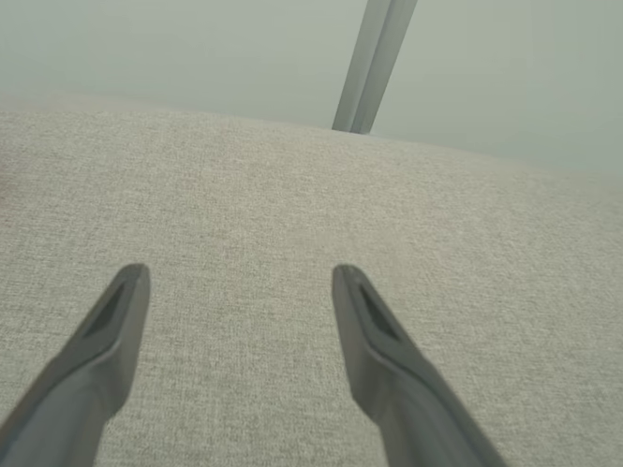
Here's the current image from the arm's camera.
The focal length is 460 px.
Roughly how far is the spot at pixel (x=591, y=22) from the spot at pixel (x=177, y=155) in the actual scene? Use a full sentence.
As the crow flies, the spot at pixel (x=591, y=22) to the spot at pixel (x=177, y=155) is 27.3 inches.
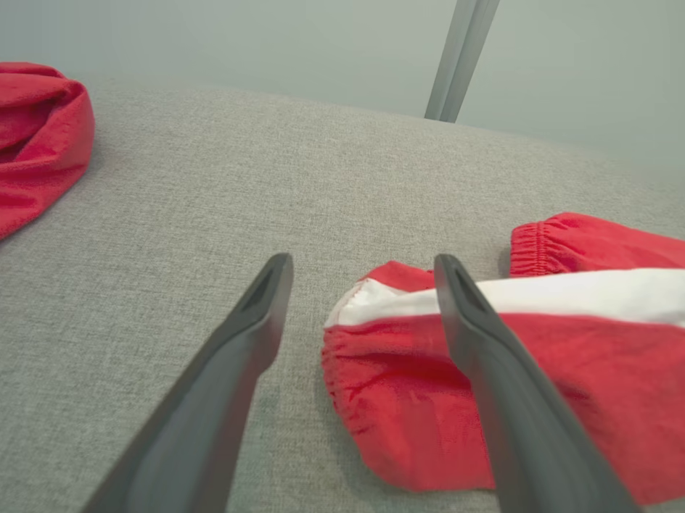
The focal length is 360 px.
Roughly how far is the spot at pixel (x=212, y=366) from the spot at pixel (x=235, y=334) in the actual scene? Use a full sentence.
As the crow flies, the spot at pixel (x=212, y=366) to the spot at pixel (x=235, y=334) is 0.3 inches.
